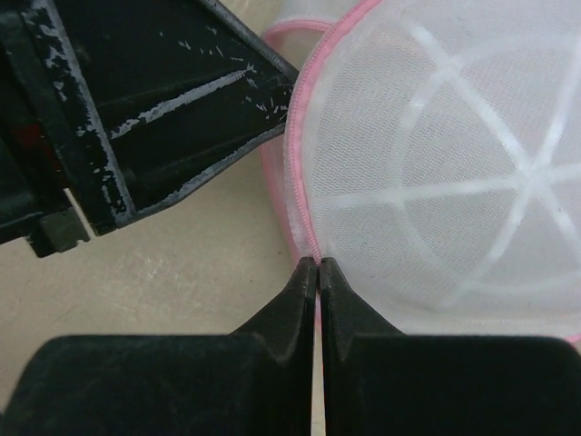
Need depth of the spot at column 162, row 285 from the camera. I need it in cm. About 21.8cm from the camera.
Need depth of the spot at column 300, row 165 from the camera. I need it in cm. About 13.7cm from the camera.
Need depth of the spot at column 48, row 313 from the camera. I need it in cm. About 22.8cm from the camera.
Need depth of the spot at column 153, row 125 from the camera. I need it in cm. About 10.8cm from the camera.
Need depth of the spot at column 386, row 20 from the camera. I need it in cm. About 12.4cm from the camera.
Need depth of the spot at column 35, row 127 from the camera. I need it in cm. About 8.8cm from the camera.
